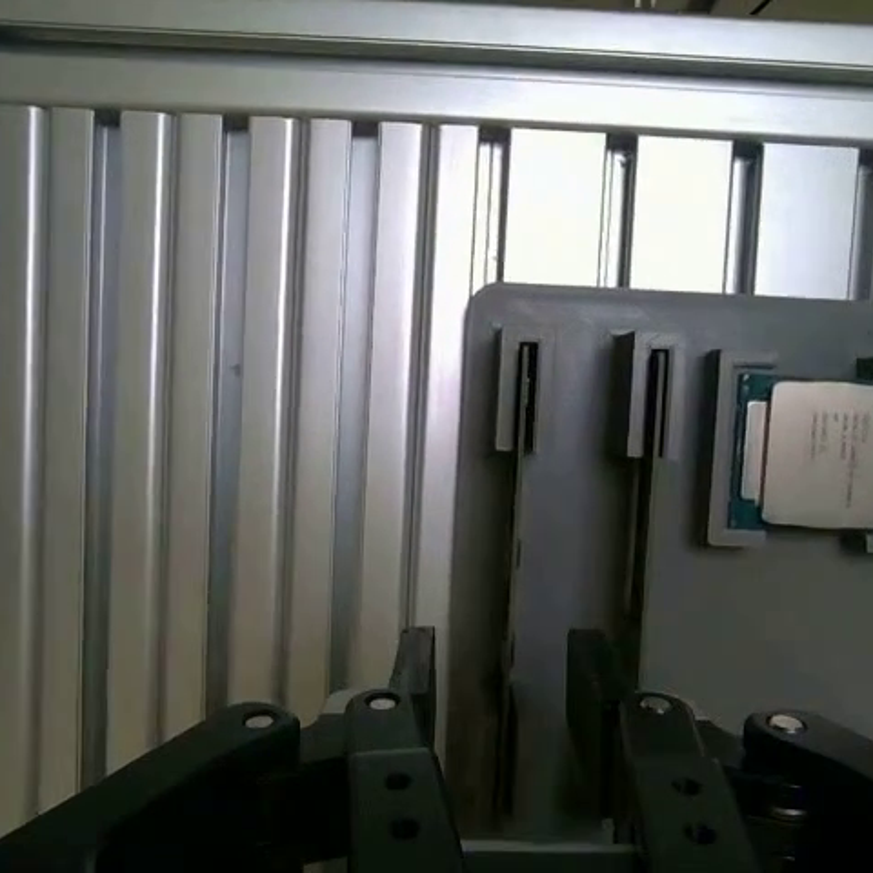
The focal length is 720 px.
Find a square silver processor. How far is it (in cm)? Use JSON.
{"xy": [832, 441], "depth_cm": 20.5}
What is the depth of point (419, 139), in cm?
22.3
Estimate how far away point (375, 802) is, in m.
0.08
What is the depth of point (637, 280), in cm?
22.4
